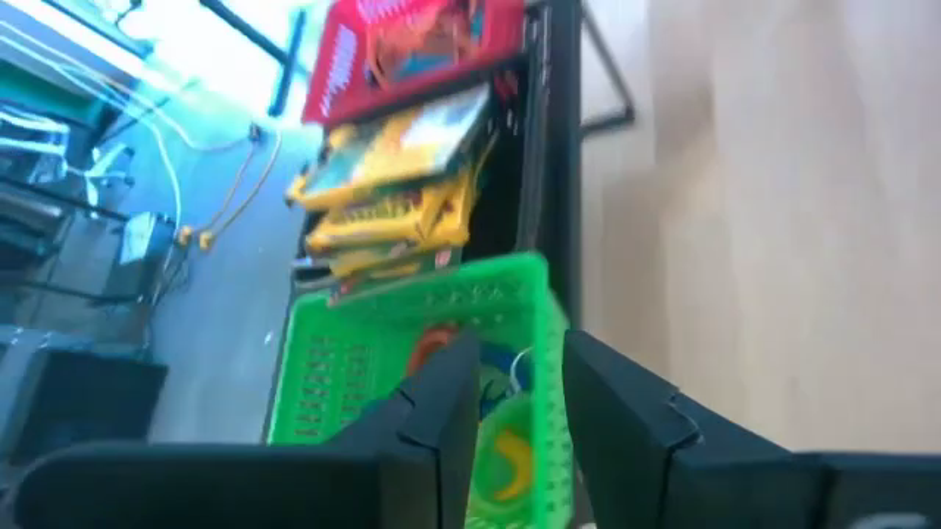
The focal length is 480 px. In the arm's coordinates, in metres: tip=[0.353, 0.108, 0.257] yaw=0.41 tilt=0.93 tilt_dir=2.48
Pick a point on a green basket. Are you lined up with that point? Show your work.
Green basket: pixel (350, 340)
Where the gripper would land if lowered vertically: (713, 439)
Offset right in the picture ≈ -0.155 m
Offset up in the picture ≈ 0.050 m
Picture right, in the arm's axes = (cos(yaw), sin(yaw)) = (cos(0.41), sin(0.41)) = (0.917, 0.399)
Picture up, in the arm's axes = (-sin(yaw), cos(yaw)) = (-0.399, 0.917)
Move = offset right × picture right + offset up × picture up = -0.155 × (0.917, 0.399) + 0.050 × (-0.399, 0.917) = (-0.162, -0.016) m
Goal = tip + move = (0.353, 0.108) + (-0.162, -0.016) = (0.191, 0.092) m
Distance to move = √((-0.162)² + (-0.016)²) = 0.163 m
Lined up (within 0.02 m)? 0.163 ≥ 0.02, so no
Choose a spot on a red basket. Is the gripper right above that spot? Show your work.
Red basket: pixel (344, 96)
Where the gripper would land if lowered vertically: (713, 439)
Offset right in the picture ≈ -0.156 m
Offset up in the picture ≈ 0.213 m
Picture right, in the arm's axes = (cos(yaw), sin(yaw)) = (cos(0.41), sin(0.41)) = (0.917, 0.399)
Picture up, in the arm's axes = (-sin(yaw), cos(yaw)) = (-0.399, 0.917)
Move = offset right × picture right + offset up × picture up = -0.156 × (0.917, 0.399) + 0.213 × (-0.399, 0.917) = (-0.228, 0.133) m
Goal = tip + move = (0.353, 0.108) + (-0.228, 0.133) = (0.125, 0.241) m
Distance to move = √((-0.228)² + 0.133²) = 0.264 m
Lined up (within 0.02 m)? 0.264 ≥ 0.02, so no
